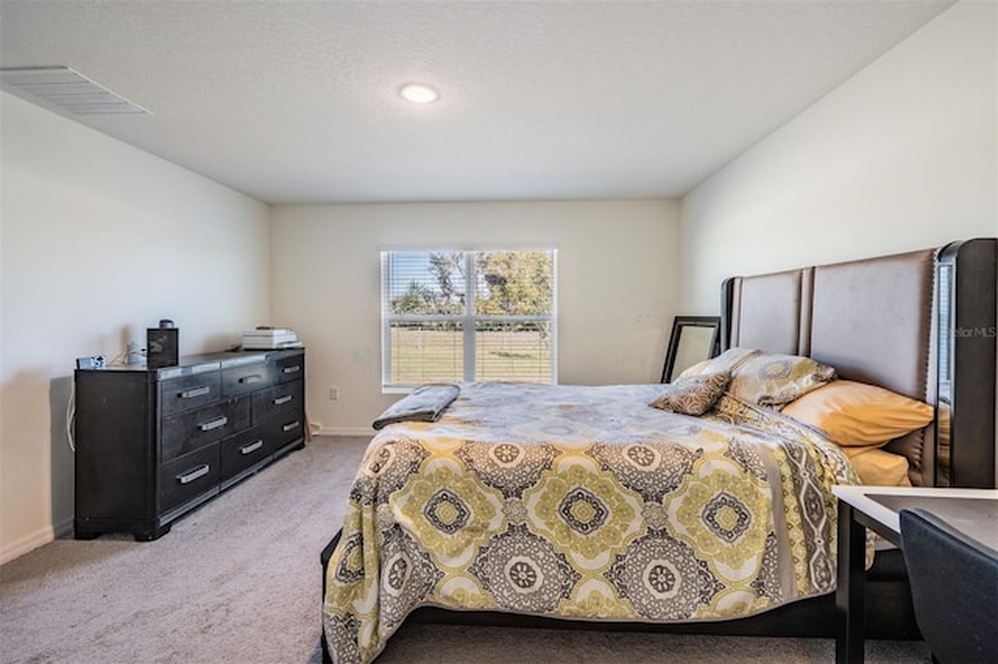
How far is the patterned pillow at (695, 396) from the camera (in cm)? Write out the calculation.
Edges: (649, 405), (731, 374)
Physical size ≈ 42.8 cm
Apparent size = √((731 - 649)² + (405 - 374)²) = 88 px
Focal length ≈ 420 px
Depth = focal length × physical size / apparent size = 420 × 42.8 / 88 = 204.3 cm
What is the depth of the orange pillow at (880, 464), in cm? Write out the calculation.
Edges: (841, 449), (910, 485)
Physical size ≈ 27.1 cm
Apparent size = √((910 - 841)² + (485 - 449)²) = 78 px
Depth = focal length × physical size / apparent size = 420 × 27.1 / 78 = 145.9 cm
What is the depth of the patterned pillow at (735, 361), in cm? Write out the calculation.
Edges: (701, 372), (762, 351)
Physical size ≈ 34.1 cm
Apparent size = √((762 - 701)² + (372 - 351)²) = 65 px
Depth = focal length × physical size / apparent size = 420 × 34.1 / 65 = 220.3 cm
